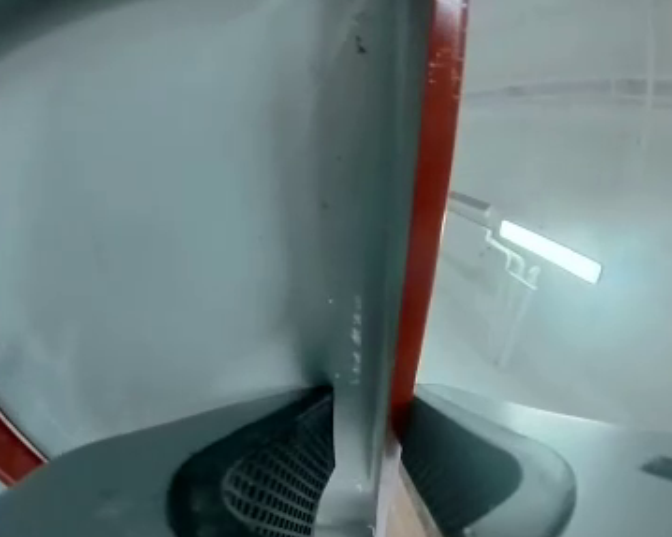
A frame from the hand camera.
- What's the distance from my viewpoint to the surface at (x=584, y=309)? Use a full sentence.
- The range from the camera to the surface at (x=584, y=309) is 2.11 meters.
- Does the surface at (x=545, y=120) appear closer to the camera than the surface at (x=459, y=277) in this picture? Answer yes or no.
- yes
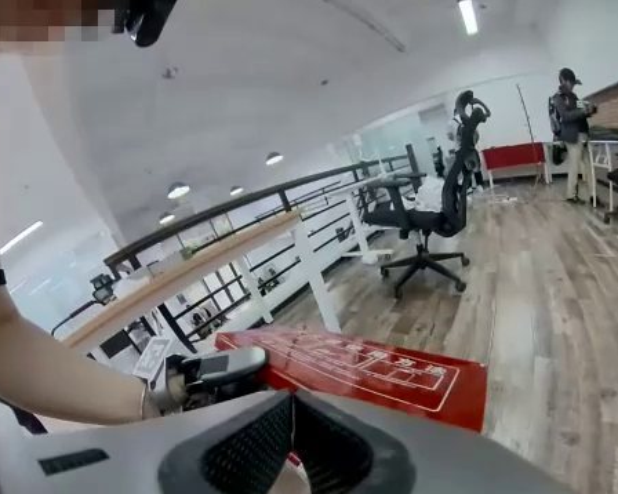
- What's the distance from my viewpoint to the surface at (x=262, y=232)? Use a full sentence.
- The range from the camera to the surface at (x=262, y=232) is 0.81 meters.
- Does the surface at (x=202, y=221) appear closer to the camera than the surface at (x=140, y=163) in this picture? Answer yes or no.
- yes
